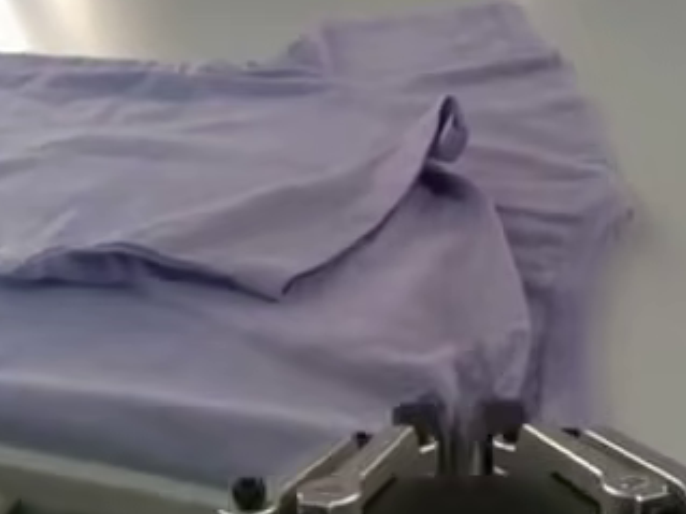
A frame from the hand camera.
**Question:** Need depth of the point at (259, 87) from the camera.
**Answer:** roughly 46.8cm

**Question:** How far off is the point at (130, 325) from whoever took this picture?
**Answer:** roughly 31.0cm

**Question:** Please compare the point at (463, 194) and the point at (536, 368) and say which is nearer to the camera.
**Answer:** the point at (536, 368)

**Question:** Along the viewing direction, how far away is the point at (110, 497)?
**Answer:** roughly 27.2cm

